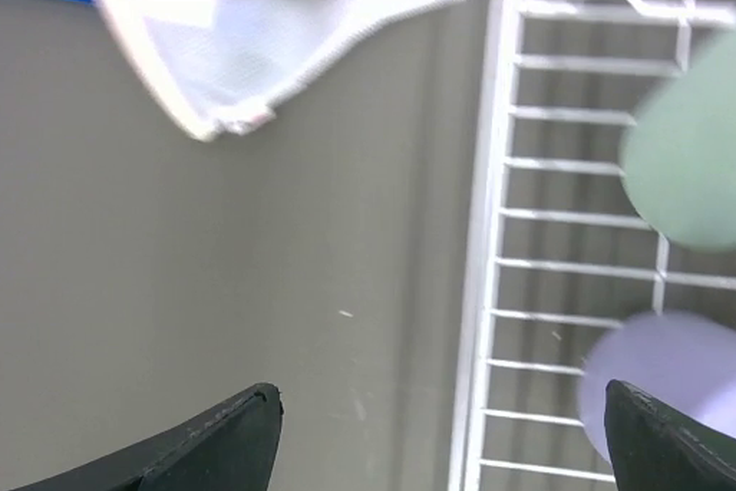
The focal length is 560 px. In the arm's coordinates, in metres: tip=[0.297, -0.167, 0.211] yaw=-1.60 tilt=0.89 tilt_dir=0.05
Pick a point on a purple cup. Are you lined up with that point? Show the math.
Purple cup: at (718, 402)
Spot straight below the gripper: (476, 361)
Gap right in the picture ≈ 0.077 m
Gap up in the picture ≈ -0.004 m
Picture right, in the arm's axes = (cos(yaw), sin(yaw)) = (cos(-1.60), sin(-1.60)) = (-0.029, -1.000)
Picture up, in the arm's axes = (-sin(yaw), cos(yaw)) = (1.000, -0.029)
Move = gap right × picture right + gap up × picture up = 0.077 × (-0.029, -1.000) + (-0.004) × (1.000, -0.029) = (-0.006, -0.077) m
New position = tip + move = (0.297, -0.167) + (-0.006, -0.077) = (0.291, -0.244) m
Length of the move = √((-0.006)² + (-0.077)²) = 0.077 m
Lined up (within 0.02 m)? 0.077 ≥ 0.02, so no
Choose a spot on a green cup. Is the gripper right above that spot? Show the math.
Green cup: at (730, 151)
Spot straight below the gripper: (476, 361)
Gap right in the picture ≈ 0.094 m
Gap up in the picture ≈ 0.077 m
Picture right, in the arm's axes = (cos(yaw), sin(yaw)) = (cos(-1.60), sin(-1.60)) = (-0.029, -1.000)
Picture up, in the arm's axes = (-sin(yaw), cos(yaw)) = (1.000, -0.029)
Move = gap right × picture right + gap up × picture up = 0.094 × (-0.029, -1.000) + 0.077 × (1.000, -0.029) = (0.074, -0.096) m
New position = tip + move = (0.297, -0.167) + (0.074, -0.096) = (0.371, -0.263) m
Length of the move = √(0.074² + (-0.096)²) = 0.121 m
Lined up (within 0.02 m)? 0.121 ≥ 0.02, so no
